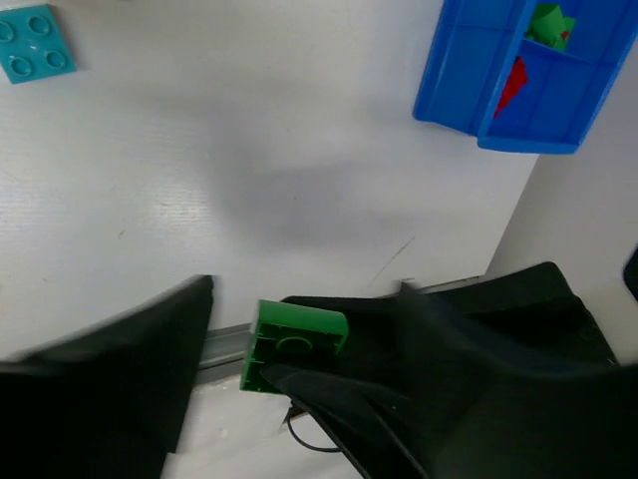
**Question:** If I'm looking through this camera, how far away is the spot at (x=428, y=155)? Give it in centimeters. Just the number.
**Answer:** 42.8

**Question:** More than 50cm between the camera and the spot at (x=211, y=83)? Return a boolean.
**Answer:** false

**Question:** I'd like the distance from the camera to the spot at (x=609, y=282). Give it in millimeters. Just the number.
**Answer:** 539

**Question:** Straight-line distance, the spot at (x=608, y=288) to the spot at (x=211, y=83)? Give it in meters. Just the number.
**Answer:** 0.576

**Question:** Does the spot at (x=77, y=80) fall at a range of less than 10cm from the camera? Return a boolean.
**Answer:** false

